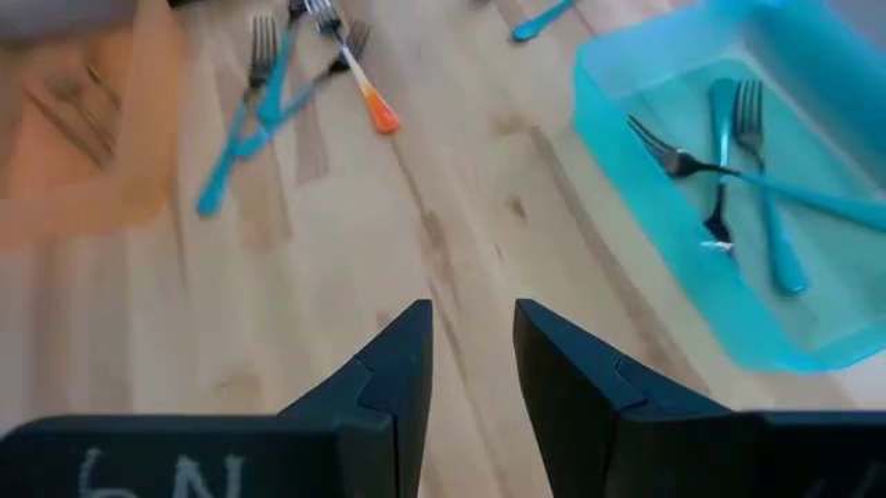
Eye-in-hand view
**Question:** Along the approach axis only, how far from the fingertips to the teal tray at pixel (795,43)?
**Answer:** about 29.0 cm

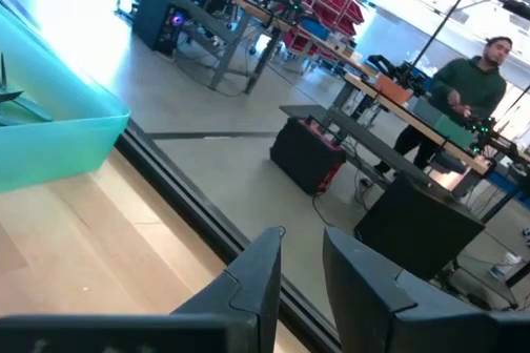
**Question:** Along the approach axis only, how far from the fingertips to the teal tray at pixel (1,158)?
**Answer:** about 13.6 cm

